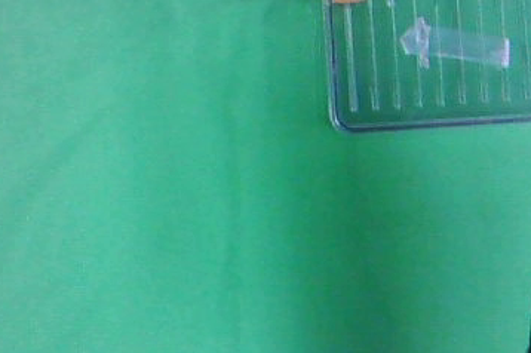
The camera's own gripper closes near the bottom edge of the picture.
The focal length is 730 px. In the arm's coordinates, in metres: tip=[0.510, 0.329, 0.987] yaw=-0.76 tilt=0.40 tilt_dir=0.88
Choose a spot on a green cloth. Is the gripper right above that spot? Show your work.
Green cloth: pixel (235, 315)
Going straight down, the gripper lands at: (242, 227)
Offset right in the picture ≈ -0.003 m
Offset up in the picture ≈ -0.044 m
Picture right, in the arm's axes = (cos(yaw), sin(yaw)) = (cos(-0.76), sin(-0.76)) = (0.725, -0.689)
Picture up, in the arm's axes = (-sin(yaw), cos(yaw)) = (0.689, 0.725)
Move = offset right × picture right + offset up × picture up = -0.003 × (0.725, -0.689) + (-0.044) × (0.689, 0.725) = (-0.032, -0.030) m
New position = tip + move = (0.510, 0.329) + (-0.032, -0.030) = (0.478, 0.299) m
Distance to move = √((-0.032)² + (-0.030)²) = 0.044 m
Lined up (within 0.02 m)? 0.044 ≥ 0.02, so no
